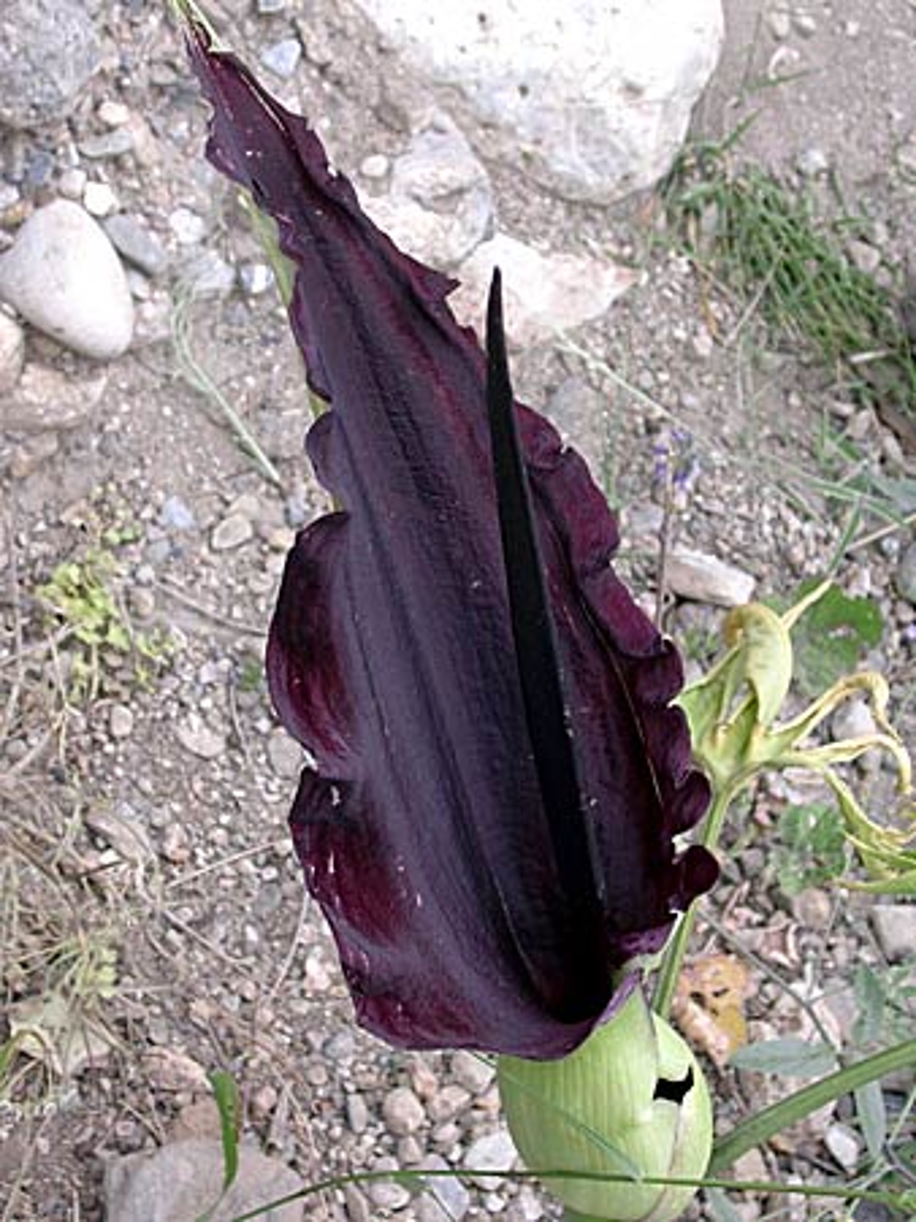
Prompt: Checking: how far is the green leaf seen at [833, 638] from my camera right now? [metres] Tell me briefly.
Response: About 1.247 meters from the camera.

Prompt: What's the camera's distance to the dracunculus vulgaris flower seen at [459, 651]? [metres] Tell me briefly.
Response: 0.853 meters from the camera.

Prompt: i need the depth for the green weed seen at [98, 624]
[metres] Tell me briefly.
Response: Looks like 1.130 meters.

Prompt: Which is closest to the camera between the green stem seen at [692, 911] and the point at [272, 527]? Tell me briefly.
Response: Looks like the green stem seen at [692, 911].

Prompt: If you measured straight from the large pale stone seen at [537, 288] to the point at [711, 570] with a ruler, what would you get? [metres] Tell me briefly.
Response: ~0.149 meters

